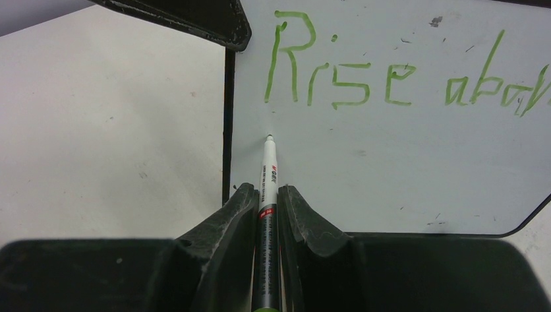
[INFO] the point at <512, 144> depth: 0.214 m.
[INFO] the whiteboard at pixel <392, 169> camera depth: 0.230 m.
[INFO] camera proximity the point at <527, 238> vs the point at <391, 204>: The point at <391, 204>.
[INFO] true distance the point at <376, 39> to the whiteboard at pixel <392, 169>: 0.109 m.
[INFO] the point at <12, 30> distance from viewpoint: 0.391 m.
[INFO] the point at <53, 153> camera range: 0.303 m.
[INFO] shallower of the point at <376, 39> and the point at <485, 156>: The point at <376, 39>.
